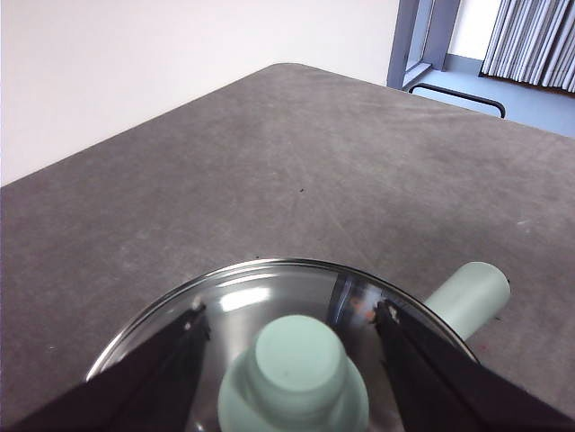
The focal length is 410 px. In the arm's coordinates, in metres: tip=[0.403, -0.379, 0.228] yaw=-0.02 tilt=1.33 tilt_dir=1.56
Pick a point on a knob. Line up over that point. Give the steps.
Knob: at (296, 367)
Where the gripper would land: (294, 310)
Gap right in the image ≈ 0.000 m
Gap up in the image ≈ -0.021 m
Image right, in the arm's axes = (cos(yaw), sin(yaw)) = (cos(-0.02), sin(-0.02)) = (1.000, -0.020)
Image up, in the arm's axes = (-sin(yaw), cos(yaw)) = (0.020, 1.000)
Move = gap right * image right + gap up * image up = 0.000 * (1.000, -0.020) + (-0.021) * (0.020, 1.000) = (0.000, -0.021) m
Goal = tip + move = (0.403, -0.379) + (0.000, -0.021) = (0.403, -0.400) m
Length of the move = sqrt(0.000^2 + (-0.021)^2) = 0.021 m
Already lined up (within 0.02 m)? 0.021 >= 0.02, so no
